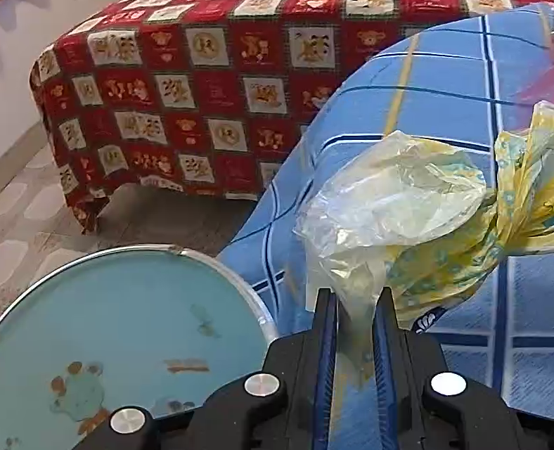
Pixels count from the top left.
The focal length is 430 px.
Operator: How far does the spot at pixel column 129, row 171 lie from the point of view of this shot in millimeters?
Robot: The z-distance from the camera to the spot at pixel column 129, row 171 is 1047 millimeters.
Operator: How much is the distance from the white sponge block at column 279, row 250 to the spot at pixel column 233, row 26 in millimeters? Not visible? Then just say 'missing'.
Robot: missing
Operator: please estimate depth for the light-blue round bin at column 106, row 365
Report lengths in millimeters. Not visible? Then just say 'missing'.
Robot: From the lens, the light-blue round bin at column 106, row 365 is about 327 millimeters away.
